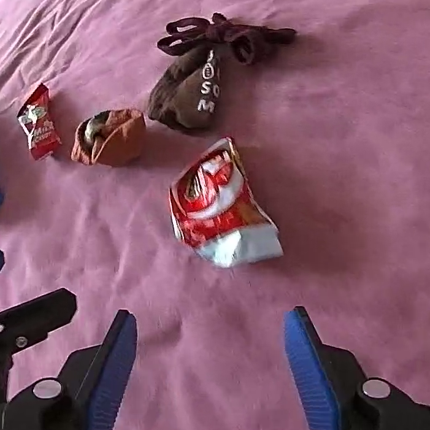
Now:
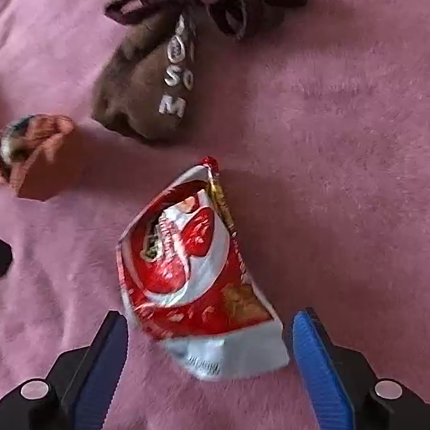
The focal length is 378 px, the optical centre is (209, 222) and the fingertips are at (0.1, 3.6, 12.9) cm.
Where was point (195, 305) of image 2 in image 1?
[221, 215]
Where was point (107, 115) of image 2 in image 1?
[160, 112]
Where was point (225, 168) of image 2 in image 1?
[239, 145]
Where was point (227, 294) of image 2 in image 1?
[241, 206]
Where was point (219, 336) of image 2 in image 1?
[237, 230]
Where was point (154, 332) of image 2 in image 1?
[193, 241]
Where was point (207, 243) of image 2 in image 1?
[229, 180]
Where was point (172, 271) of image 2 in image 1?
[206, 198]
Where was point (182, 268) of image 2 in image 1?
[213, 196]
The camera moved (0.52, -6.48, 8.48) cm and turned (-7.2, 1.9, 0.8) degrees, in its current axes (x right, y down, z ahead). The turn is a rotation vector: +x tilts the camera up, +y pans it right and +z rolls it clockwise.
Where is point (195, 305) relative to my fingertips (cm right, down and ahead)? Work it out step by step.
Same point in image 1: (221, 215)
Lens distortion: small
Without the rotation = (221, 215) rotated by (7.2, -1.9, -0.8) degrees = (208, 167)
Disparity in y = 167 - 305 = -138 px
Pixels from centre = 167 - 222 = -55 px
Depth = (focal length * move down - pixels from centre * move ahead) / disparity = (378 * (-6.48) - (-55) * 8.48) / (-138) = (-2449.44 - (-466.4)) / (-138) = -1983.04 / (-138) = 14.4 cm
Right of the camera = (x - centre x) * depth / focal length = (195 - 209) * 14.4 / 378 = -0.5 cm
Down from the camera = (y - centre y) * depth / focal length = (305 - 222) * 14.4 / 378 = 3.2 cm
Offset = (right, down, depth) - fingertips = (-0.5, 3.2, 14.4) - (0.1, 3.6, 12.9) = (-0.6, -0.4, 1.5) cm
If I closed now, would that point be between the fingertips? maybe
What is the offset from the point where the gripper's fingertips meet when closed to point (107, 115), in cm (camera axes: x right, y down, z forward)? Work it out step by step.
Same point in image 1: (160, 112)
Lens distortion: small
Without the rotation = (160, 112) rotated by (7.2, -1.9, -0.8) degrees = (143, 58)
Disparity in y = 58 - 115 = -57 px
Pixels from centre = 58 - 222 = -164 px
Depth = (focal length * move down - pixels from centre * move ahead) / disparity = (378 * (-6.48) - (-164) * 8.48) / (-57) = (-2449.44 - (-1390.72)) / (-57) = -1058.72 / (-57) = 18.6 cm
Right of the camera: about -5.3 cm
Down from the camera: about -5.6 cm
Offset = (right, down, depth) - fingertips = (-5.3, -5.6, 18.6) - (0.1, 3.6, 12.9) = (-5.4, -9.2, 5.7) cm
If I closed now, would that point be between the fingertips? no
